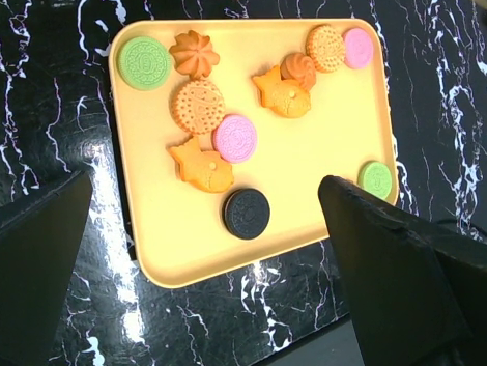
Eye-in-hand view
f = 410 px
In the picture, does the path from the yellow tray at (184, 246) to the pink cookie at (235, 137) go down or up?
up
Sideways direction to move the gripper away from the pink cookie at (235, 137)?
left
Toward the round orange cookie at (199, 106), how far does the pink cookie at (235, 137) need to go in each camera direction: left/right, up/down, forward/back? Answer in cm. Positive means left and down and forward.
[3.2, -2.7, -1.9]
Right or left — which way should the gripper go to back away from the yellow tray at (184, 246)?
right
